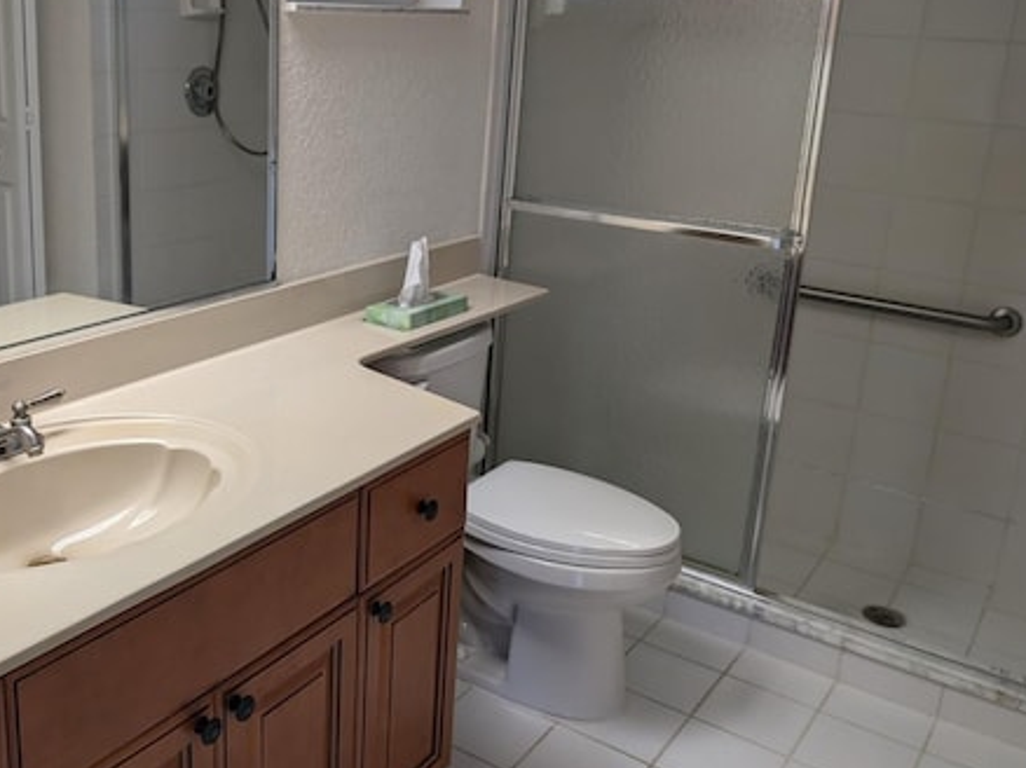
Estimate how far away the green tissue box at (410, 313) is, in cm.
215.6
